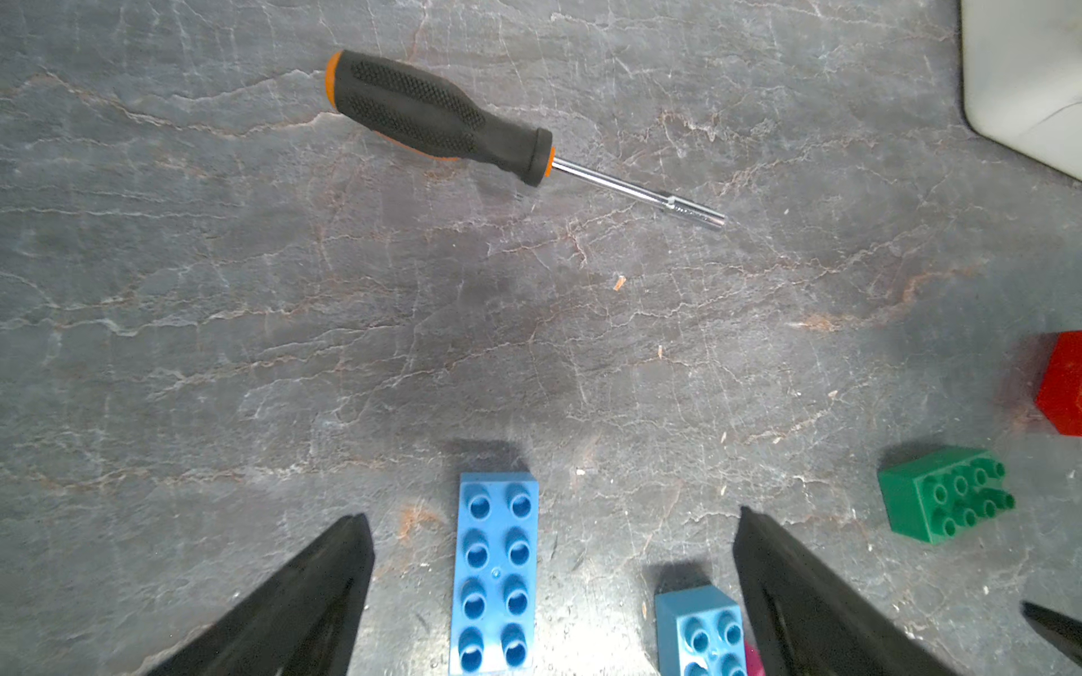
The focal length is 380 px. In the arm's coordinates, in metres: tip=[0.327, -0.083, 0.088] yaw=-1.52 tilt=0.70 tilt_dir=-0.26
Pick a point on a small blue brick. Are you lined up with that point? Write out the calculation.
Small blue brick: at (700, 632)
Where the gripper would land, going straight down: (512, 495)
Offset right in the image: about 0.079 m
Offset up in the image: about -0.055 m
Image right, in the arm's axes = (cos(yaw), sin(yaw)) = (cos(-1.52), sin(-1.52)) = (0.051, -0.999)
Image up, in the arm's axes = (-sin(yaw), cos(yaw)) = (0.999, 0.051)
Move = offset right * image right + offset up * image up = 0.079 * (0.051, -0.999) + (-0.055) * (0.999, 0.051) = (-0.051, -0.082) m
Target = tip + move = (0.327, -0.083) + (-0.051, -0.082) = (0.276, -0.165) m
Distance to move = sqrt((-0.051)^2 + (-0.082)^2) = 0.097 m
Lined up (within 0.02 m)? 0.097 >= 0.02, so no
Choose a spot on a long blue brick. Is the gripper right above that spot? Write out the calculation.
Long blue brick: at (494, 573)
Where the gripper would land, going straight down: (512, 495)
Offset right in the image: about -0.006 m
Offset up in the image: about -0.027 m
Image right, in the arm's axes = (cos(yaw), sin(yaw)) = (cos(-1.52), sin(-1.52)) = (0.051, -0.999)
Image up, in the arm's axes = (-sin(yaw), cos(yaw)) = (0.999, 0.051)
Move = offset right * image right + offset up * image up = -0.006 * (0.051, -0.999) + (-0.027) * (0.999, 0.051) = (-0.027, 0.005) m
Target = tip + move = (0.327, -0.083) + (-0.027, 0.005) = (0.300, -0.078) m
Distance to move = sqrt((-0.027)^2 + 0.005^2) = 0.027 m
Lined up (within 0.02 m)? 0.027 >= 0.02, so no
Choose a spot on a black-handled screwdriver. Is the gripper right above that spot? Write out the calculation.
Black-handled screwdriver: at (438, 111)
Where the gripper would land, going straight down: (512, 495)
Offset right in the image: about -0.035 m
Offset up in the image: about 0.143 m
Image right, in the arm's axes = (cos(yaw), sin(yaw)) = (cos(-1.52), sin(-1.52)) = (0.051, -0.999)
Image up, in the arm's axes = (-sin(yaw), cos(yaw)) = (0.999, 0.051)
Move = offset right * image right + offset up * image up = -0.035 * (0.051, -0.999) + 0.143 * (0.999, 0.051) = (0.141, 0.042) m
Target = tip + move = (0.327, -0.083) + (0.141, 0.042) = (0.468, -0.041) m
Distance to move = sqrt(0.141^2 + 0.042^2) = 0.147 m
Lined up (within 0.02 m)? 0.147 >= 0.02, so no
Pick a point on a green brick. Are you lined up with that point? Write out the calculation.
Green brick: at (948, 494)
Where the gripper would land, going straight down: (512, 495)
Offset right in the image: about 0.232 m
Offset up in the image: about -0.013 m
Image right, in the arm's axes = (cos(yaw), sin(yaw)) = (cos(-1.52), sin(-1.52)) = (0.051, -0.999)
Image up, in the arm's axes = (-sin(yaw), cos(yaw)) = (0.999, 0.051)
Move = offset right * image right + offset up * image up = 0.232 * (0.051, -0.999) + (-0.013) * (0.999, 0.051) = (-0.001, -0.232) m
Target = tip + move = (0.327, -0.083) + (-0.001, -0.232) = (0.326, -0.315) m
Distance to move = sqrt((-0.001)^2 + (-0.232)^2) = 0.232 m
Lined up (within 0.02 m)? 0.232 >= 0.02, so no
